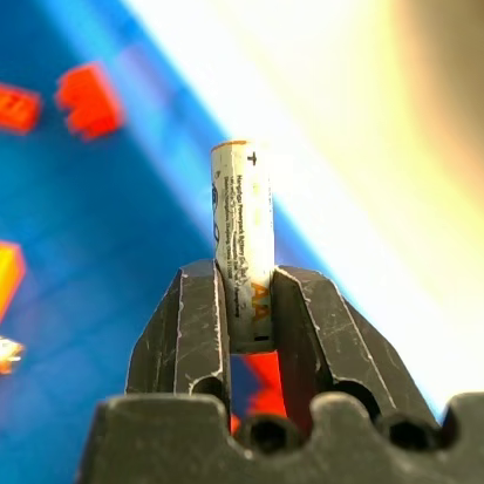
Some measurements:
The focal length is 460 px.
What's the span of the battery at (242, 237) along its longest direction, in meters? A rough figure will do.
About 0.05 meters.
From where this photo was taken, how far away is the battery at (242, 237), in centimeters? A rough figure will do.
About 10 centimeters.
